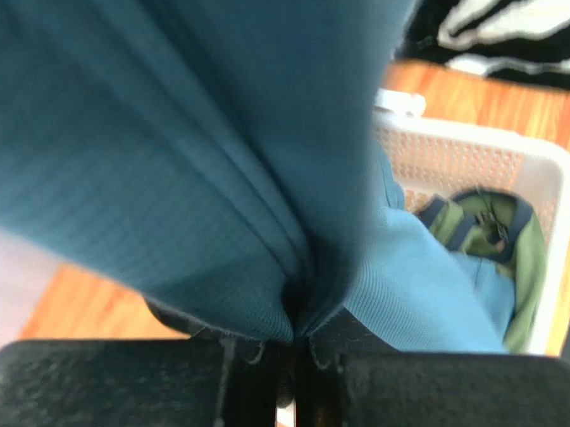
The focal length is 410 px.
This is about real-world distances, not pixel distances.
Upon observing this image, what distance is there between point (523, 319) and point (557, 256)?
6.9 cm

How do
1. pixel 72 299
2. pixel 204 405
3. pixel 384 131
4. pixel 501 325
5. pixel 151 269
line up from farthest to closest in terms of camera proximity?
1. pixel 72 299
2. pixel 384 131
3. pixel 501 325
4. pixel 151 269
5. pixel 204 405

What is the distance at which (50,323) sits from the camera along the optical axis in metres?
0.656

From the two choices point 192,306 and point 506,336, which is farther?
point 506,336

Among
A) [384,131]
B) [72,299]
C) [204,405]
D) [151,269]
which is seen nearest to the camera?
[204,405]

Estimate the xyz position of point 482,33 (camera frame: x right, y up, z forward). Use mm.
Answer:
(256, 234, 525)

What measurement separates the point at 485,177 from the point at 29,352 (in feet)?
1.660

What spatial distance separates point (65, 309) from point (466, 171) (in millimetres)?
625

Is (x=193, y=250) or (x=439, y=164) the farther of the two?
(x=439, y=164)

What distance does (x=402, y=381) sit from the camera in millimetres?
31

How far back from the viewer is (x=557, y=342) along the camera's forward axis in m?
0.438

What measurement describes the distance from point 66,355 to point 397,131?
474 mm

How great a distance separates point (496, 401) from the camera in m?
0.031

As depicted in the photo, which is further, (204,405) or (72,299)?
(72,299)

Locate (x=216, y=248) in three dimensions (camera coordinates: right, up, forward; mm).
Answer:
(-13, -7, 78)

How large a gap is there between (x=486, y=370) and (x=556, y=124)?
60.0 centimetres

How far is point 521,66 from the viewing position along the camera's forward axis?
0.538 metres

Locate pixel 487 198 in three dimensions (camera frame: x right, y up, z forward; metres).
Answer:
(0.237, 0.018, 0.475)

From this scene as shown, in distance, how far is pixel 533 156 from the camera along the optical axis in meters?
0.416

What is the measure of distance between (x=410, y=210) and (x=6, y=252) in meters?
0.584

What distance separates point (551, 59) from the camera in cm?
51.3

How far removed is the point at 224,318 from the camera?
0.084m

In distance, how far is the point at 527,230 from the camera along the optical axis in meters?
0.397
